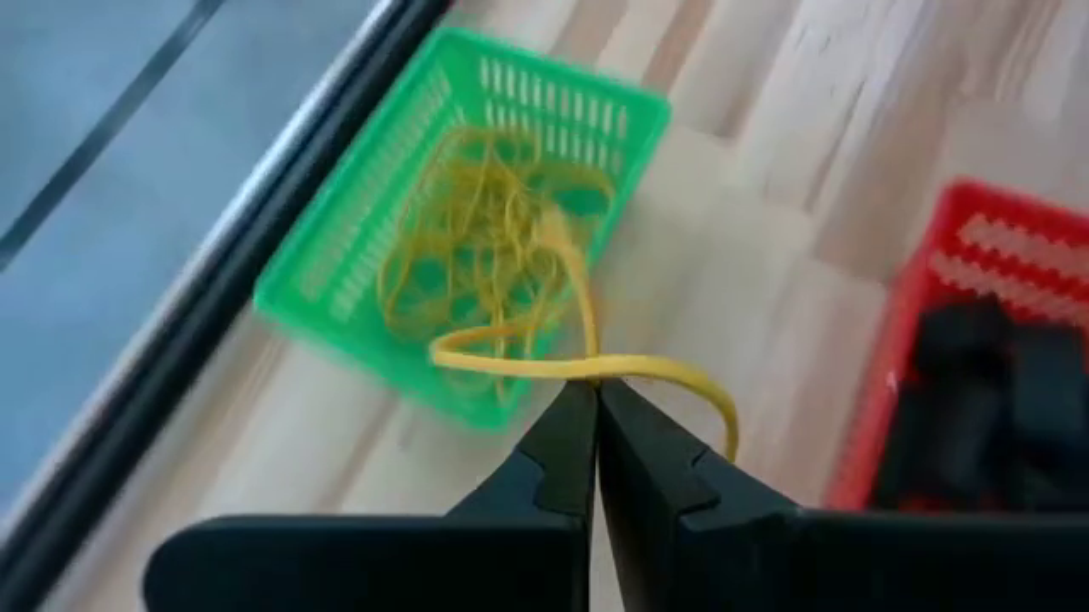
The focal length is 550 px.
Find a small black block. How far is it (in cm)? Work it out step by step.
Pixel: (962, 334)
Edges: (956, 302), (965, 367)
Size in the image = sqrt((965 - 956)^2 + (367 - 302)^2) = 66 px
True size: about 2.5 cm
Distance = focal length * true size / size in the image = 550 * 2.5 / 66 = 20.8 cm
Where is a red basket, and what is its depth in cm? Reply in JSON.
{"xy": [1004, 247], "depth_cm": 21.1}
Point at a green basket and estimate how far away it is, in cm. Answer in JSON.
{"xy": [473, 82], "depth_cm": 26.3}
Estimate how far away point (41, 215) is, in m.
1.39
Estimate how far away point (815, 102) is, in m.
0.28
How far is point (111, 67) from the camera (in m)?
1.53
